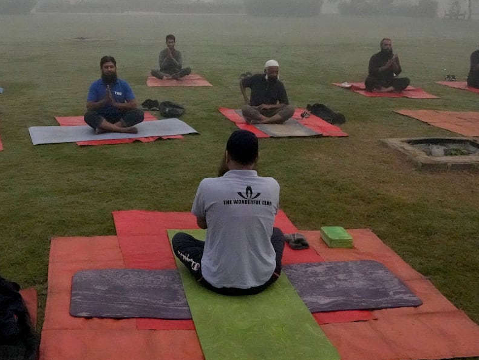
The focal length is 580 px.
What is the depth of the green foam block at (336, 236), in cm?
544.9
